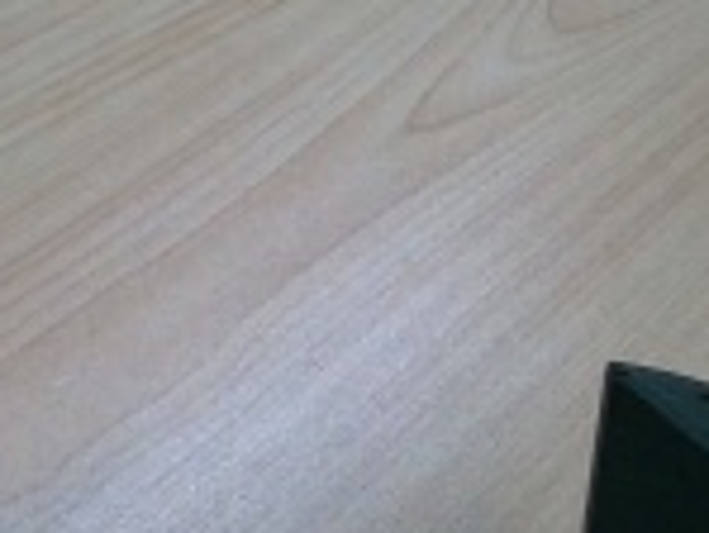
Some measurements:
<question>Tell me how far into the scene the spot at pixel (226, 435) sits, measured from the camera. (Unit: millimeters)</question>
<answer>151</answer>
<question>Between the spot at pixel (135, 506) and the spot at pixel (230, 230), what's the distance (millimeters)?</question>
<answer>56</answer>
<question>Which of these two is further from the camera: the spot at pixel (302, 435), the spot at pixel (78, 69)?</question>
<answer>spot at pixel (78, 69)</answer>
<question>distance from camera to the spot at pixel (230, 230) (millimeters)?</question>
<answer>180</answer>
